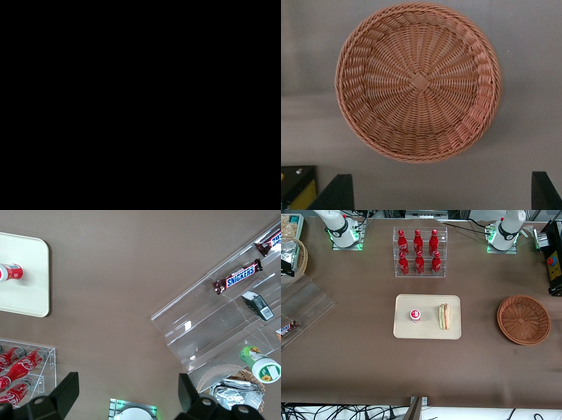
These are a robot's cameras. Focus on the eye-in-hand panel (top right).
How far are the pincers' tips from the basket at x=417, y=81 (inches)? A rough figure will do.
It's 17 in.
